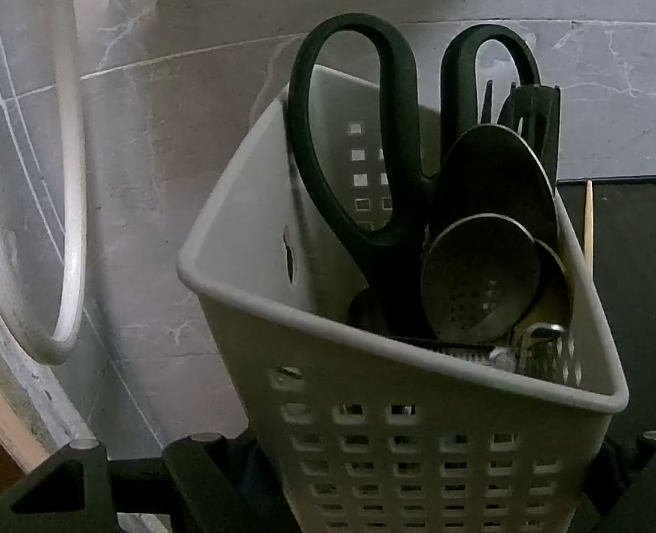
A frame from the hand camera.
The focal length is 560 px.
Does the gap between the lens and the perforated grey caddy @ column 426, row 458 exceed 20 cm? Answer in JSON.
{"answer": false}
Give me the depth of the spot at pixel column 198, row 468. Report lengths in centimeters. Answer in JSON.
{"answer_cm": 9.1}
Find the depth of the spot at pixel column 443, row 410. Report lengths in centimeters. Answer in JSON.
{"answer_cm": 9.8}
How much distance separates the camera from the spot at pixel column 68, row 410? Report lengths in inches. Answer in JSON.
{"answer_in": 19.6}
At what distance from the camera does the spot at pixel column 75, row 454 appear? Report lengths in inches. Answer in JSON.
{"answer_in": 3.7}
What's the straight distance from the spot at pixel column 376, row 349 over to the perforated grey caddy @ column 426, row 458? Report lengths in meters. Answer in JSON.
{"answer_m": 0.031}
